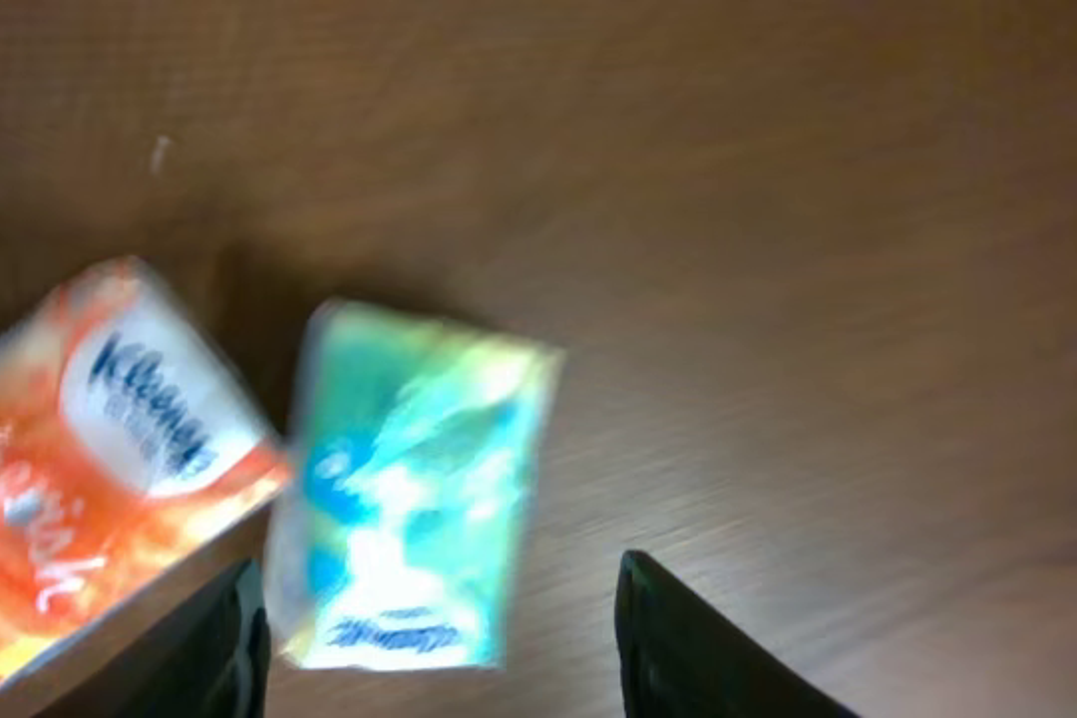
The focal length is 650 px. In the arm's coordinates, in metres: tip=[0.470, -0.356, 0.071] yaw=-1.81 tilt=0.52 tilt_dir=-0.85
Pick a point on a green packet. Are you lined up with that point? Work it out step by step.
Green packet: at (423, 389)
Where the gripper would land: (378, 516)
Error right in the picture ~ 0.010 m
Error up in the picture ~ 0.026 m
Picture right, in the arm's axes = (cos(yaw), sin(yaw)) = (cos(-1.81), sin(-1.81)) = (-0.237, -0.972)
Picture up, in the arm's axes = (-sin(yaw), cos(yaw)) = (0.972, -0.237)
Move = error right * picture right + error up * picture up = 0.010 * (-0.237, -0.972) + 0.026 * (0.972, -0.237) = (0.023, -0.016) m
New position = tip + move = (0.470, -0.356) + (0.023, -0.016) = (0.493, -0.372) m
Length of the move = sqrt(0.023**2 + (-0.016)**2) = 0.028 m
Lined up (within 0.02 m)? 0.028 >= 0.02, so no
